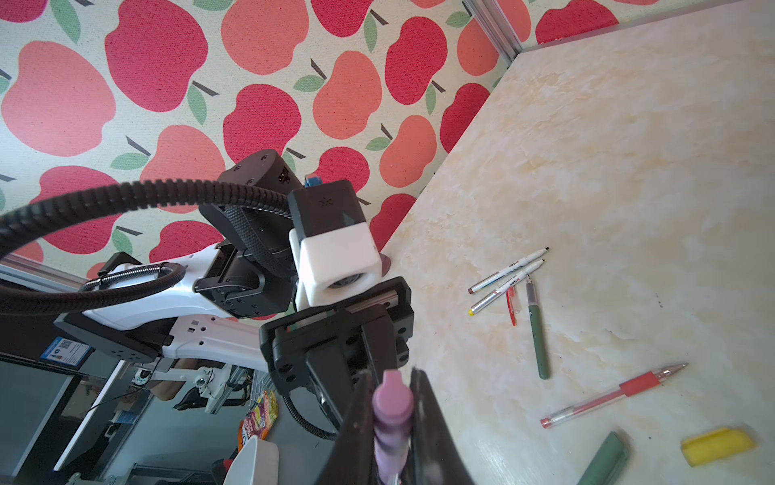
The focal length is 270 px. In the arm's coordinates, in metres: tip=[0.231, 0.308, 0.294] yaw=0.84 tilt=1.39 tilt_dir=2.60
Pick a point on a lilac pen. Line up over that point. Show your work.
Lilac pen: pixel (391, 399)
Going straight down, the gripper lands at: (637, 481)
Offset right in the image ≈ 0.014 m (as if seen from straight overhead; perspective puts the point's pixel left of the landing spot)
Offset up in the image ≈ -0.010 m (as if seen from straight overhead; perspective puts the point's pixel above the landing spot)
Image right, in the arm's axes = (cos(yaw), sin(yaw)) = (cos(0.84), sin(0.84)) = (0.667, 0.745)
Image up, in the arm's axes = (-sin(yaw), cos(yaw)) = (-0.745, 0.667)
Move = offset right × image right + offset up × image up = 0.014 × (0.667, 0.745) + (-0.010) × (-0.745, 0.667) = (0.017, 0.004) m
Target = tip + move = (0.231, 0.308) + (0.017, 0.004) = (0.248, 0.312) m
Length of the move = √(0.017² + 0.004²) = 0.017 m
Lined up before moving (within 0.02 m)? 0.017 < 0.02, so yes
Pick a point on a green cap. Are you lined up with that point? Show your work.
Green cap: pixel (604, 470)
Going straight down, the gripper lands at: (637, 481)
Offset right in the image ≈ -0.019 m
Offset up in the image ≈ 0.007 m
Image right, in the arm's axes = (cos(yaw), sin(yaw)) = (cos(0.84), sin(0.84)) = (0.667, 0.745)
Image up, in the arm's axes = (-sin(yaw), cos(yaw)) = (-0.745, 0.667)
Move = offset right × image right + offset up × image up = -0.019 × (0.667, 0.745) + 0.007 × (-0.745, 0.667) = (-0.018, -0.009) m
Target = tip + move = (0.231, 0.308) + (-0.018, -0.009) = (0.213, 0.299) m
Length of the move = √((-0.018)² + (-0.009)²) = 0.02012 m
Lined up (within 0.02 m)? 0.02012 ≥ 0.02, so no
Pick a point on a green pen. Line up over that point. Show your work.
Green pen: pixel (542, 359)
Going straight down, the gripper lands at: (637, 481)
Offset right in the image ≈ -0.033 m
Offset up in the image ≈ 0.104 m
Image right, in the arm's axes = (cos(yaw), sin(yaw)) = (cos(0.84), sin(0.84)) = (0.667, 0.745)
Image up, in the arm's axes = (-sin(yaw), cos(yaw)) = (-0.745, 0.667)
Move = offset right × image right + offset up × image up = -0.033 × (0.667, 0.745) + 0.104 × (-0.745, 0.667) = (-0.099, 0.045) m
Target = tip + move = (0.231, 0.308) + (-0.099, 0.045) = (0.132, 0.353) m
Length of the move = √((-0.099)² + 0.045²) = 0.109 m
Lined up before moving (within 0.02 m)? 0.109 ≥ 0.02, so no
